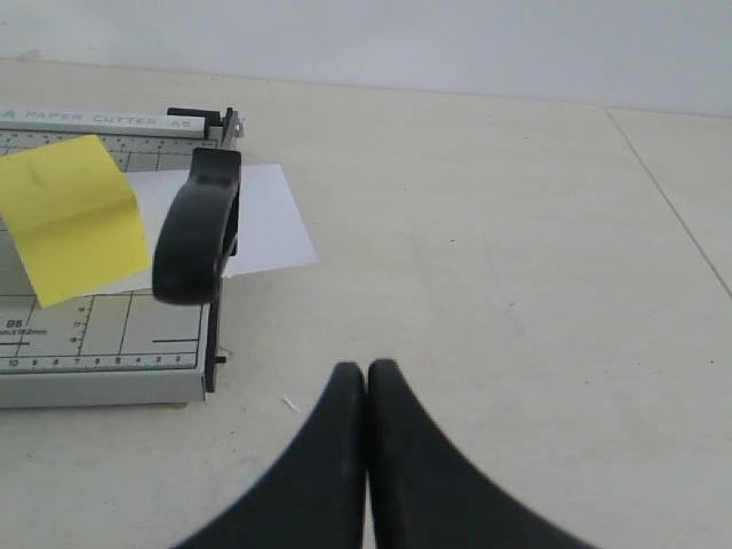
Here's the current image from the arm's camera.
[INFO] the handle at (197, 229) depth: 6.8 inches
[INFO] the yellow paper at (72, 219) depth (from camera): 11.4 inches
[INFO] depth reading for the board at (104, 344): 12.1 inches
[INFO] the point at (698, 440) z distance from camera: 14.6 inches
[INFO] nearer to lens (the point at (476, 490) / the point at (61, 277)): the point at (476, 490)
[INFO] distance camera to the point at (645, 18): 22.8 inches
